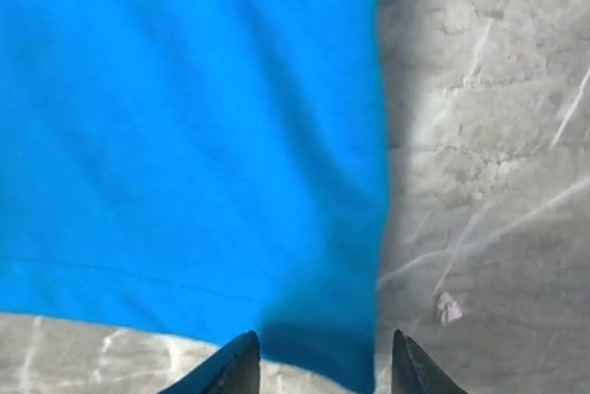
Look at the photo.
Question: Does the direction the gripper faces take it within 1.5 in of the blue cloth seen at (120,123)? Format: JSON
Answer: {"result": false}

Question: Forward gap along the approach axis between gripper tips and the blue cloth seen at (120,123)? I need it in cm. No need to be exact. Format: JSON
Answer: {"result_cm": 4}

